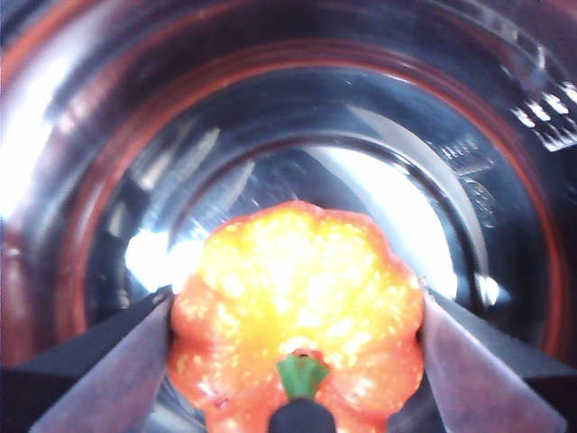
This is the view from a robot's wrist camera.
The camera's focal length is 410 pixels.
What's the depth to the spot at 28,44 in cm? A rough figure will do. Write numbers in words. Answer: Ten centimetres
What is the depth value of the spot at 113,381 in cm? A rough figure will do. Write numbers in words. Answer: Nine centimetres
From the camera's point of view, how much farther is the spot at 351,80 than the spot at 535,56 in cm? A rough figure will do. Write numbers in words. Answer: Three centimetres
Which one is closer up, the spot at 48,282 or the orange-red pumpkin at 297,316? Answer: The orange-red pumpkin at 297,316
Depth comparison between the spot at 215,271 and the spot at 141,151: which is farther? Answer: The spot at 141,151
